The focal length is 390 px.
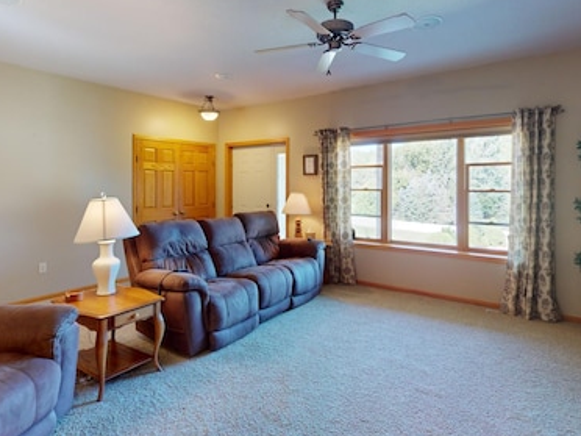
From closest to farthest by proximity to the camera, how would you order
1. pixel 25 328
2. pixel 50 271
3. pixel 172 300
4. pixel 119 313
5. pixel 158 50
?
pixel 25 328
pixel 119 313
pixel 172 300
pixel 158 50
pixel 50 271

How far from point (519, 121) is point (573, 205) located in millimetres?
986

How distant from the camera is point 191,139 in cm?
620

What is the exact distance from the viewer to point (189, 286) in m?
3.10

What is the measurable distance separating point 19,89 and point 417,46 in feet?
13.8

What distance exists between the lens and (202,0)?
2.75 metres

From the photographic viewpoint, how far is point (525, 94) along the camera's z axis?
13.6ft

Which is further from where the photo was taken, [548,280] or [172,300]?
[548,280]

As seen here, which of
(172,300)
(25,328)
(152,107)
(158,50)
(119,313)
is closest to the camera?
(25,328)

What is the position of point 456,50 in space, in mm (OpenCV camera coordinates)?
(1613, -1629, 3857)

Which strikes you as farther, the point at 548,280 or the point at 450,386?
the point at 548,280

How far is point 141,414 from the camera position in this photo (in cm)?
234

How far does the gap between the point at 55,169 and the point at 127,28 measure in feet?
7.31

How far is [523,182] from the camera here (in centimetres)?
406

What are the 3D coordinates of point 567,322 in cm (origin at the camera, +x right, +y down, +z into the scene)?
(273, 103, 396)

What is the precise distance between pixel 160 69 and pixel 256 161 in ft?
7.55

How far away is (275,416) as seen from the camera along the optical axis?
234cm

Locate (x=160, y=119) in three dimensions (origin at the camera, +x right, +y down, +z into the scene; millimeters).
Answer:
(-1918, -1443, 5715)

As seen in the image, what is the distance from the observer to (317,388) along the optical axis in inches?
105

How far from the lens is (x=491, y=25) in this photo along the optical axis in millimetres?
3258

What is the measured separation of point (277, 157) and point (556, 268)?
3.84 m

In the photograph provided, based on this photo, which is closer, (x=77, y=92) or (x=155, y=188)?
(x=77, y=92)

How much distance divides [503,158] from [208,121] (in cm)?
430
